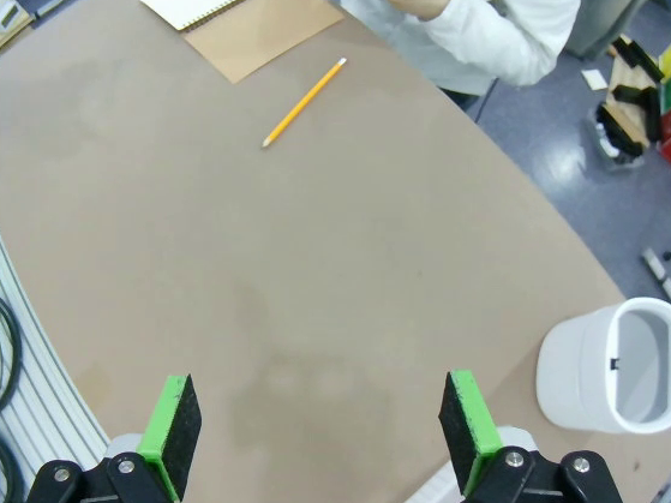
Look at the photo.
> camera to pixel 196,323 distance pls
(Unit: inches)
Pixel 196,323 sits about 17.7in away.
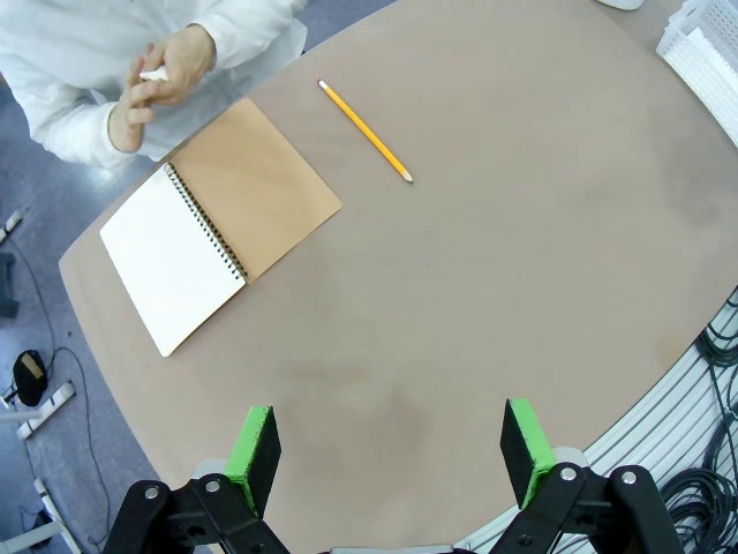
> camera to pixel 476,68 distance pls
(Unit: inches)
Pixel 476,68 sits about 18.4in away.
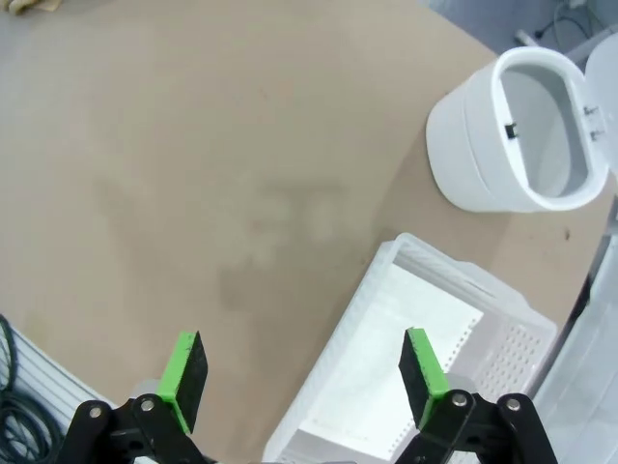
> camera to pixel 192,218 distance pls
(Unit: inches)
Pixel 192,218 sits about 13.3in away.
